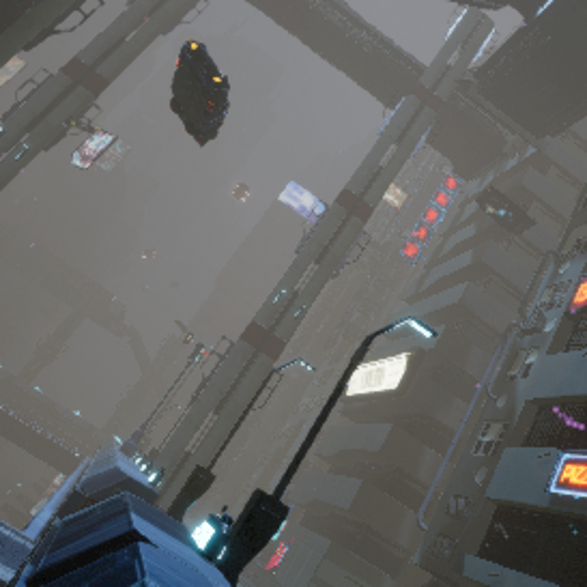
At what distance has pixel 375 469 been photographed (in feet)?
130

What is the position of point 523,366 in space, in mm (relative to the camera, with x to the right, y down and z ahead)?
(8747, 2710, 25608)

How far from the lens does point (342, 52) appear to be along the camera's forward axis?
4528 cm

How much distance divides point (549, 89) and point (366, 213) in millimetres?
12516

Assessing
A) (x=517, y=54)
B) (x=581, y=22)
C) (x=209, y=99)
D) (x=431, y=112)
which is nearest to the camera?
(x=209, y=99)

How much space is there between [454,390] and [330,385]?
30.4 m

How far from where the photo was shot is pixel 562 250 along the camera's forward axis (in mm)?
28219

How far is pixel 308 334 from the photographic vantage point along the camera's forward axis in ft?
271

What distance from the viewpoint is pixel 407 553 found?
36.3 meters

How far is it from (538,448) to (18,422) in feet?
185

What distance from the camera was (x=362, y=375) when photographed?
45.7 m

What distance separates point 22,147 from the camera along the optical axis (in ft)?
118

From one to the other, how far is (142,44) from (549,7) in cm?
2200

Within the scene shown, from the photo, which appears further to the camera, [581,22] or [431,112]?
[431,112]

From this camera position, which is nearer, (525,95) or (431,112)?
(525,95)

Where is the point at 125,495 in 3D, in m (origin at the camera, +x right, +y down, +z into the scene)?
(-2.40, 2.96, 12.12)

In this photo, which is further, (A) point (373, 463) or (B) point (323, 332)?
(B) point (323, 332)

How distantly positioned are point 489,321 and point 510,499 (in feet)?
70.7

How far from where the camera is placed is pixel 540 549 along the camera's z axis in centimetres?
1657

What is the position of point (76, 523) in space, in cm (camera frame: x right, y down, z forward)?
(-280, 301, 1101)

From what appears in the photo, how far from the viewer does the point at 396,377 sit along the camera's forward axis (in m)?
39.4

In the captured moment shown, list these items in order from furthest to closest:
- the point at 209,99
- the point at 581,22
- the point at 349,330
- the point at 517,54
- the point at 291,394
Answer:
1. the point at 291,394
2. the point at 349,330
3. the point at 517,54
4. the point at 581,22
5. the point at 209,99

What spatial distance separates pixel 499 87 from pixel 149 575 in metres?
33.8
